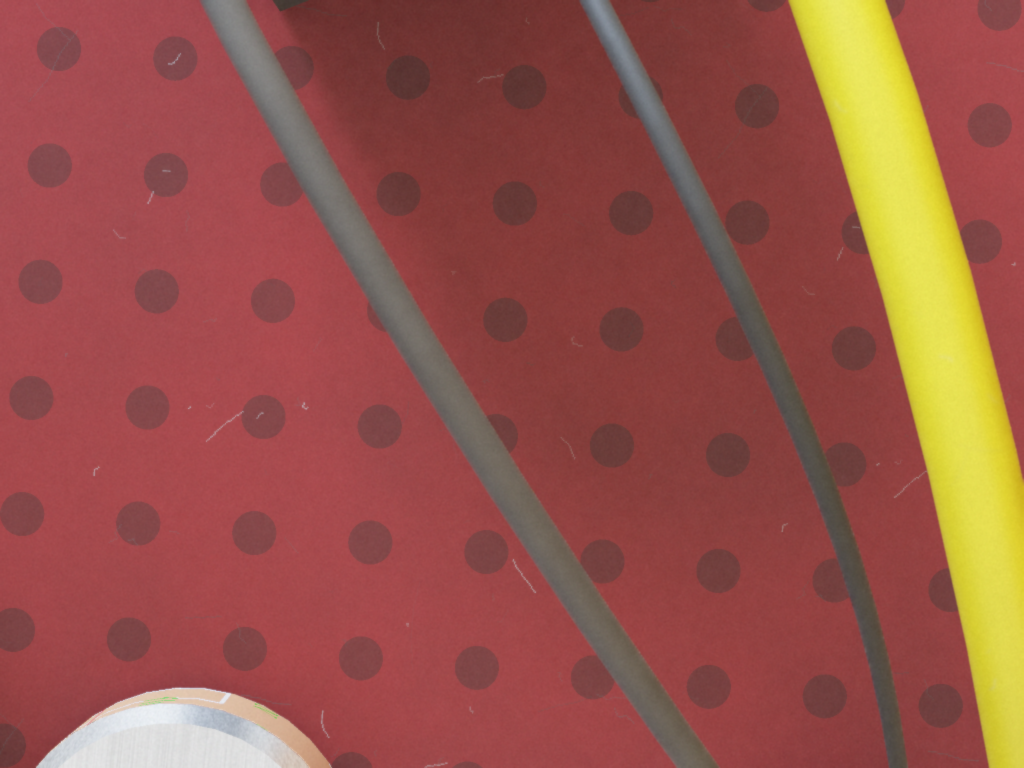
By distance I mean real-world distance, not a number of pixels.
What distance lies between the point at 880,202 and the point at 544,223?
280 mm

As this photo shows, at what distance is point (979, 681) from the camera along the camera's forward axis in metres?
0.335

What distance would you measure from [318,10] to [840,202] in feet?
0.457

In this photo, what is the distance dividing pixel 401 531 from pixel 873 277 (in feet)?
0.441

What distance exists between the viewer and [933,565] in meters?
0.600

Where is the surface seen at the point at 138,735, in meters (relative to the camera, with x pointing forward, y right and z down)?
(0.565, -0.088, 0.083)

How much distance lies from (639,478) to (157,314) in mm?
128

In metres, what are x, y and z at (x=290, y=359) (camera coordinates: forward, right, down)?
(0.599, -0.056, -0.006)

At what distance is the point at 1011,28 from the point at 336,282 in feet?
0.592

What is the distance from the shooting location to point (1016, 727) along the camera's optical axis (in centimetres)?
33.3

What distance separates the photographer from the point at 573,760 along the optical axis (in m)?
0.600

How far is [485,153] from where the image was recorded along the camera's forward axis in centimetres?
59.8

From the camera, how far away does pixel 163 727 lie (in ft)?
1.855

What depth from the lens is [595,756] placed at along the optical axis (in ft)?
1.970

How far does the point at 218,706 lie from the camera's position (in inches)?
22.57

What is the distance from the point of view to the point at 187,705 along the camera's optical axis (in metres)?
0.569

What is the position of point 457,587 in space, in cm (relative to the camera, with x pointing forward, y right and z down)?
(60.0, -1.4, 5.1)

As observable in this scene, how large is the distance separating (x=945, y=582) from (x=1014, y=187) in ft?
0.330
